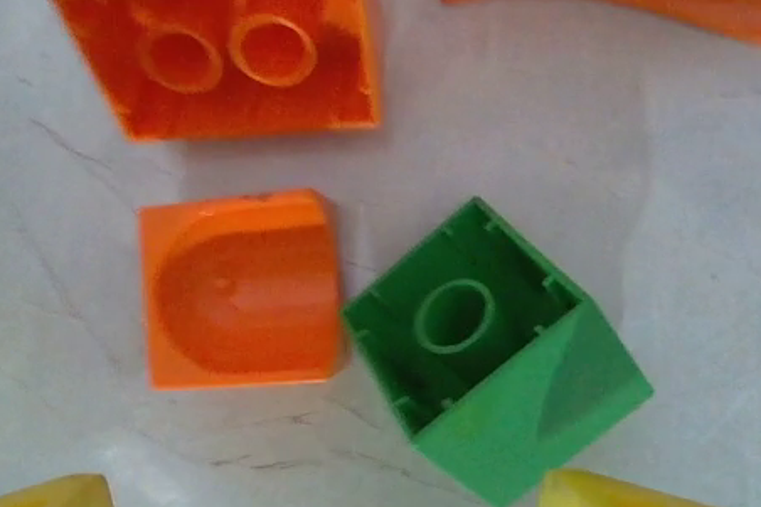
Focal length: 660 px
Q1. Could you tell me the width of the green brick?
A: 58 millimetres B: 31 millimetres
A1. B

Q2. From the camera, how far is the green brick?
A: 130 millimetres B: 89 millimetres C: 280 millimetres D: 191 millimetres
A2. B

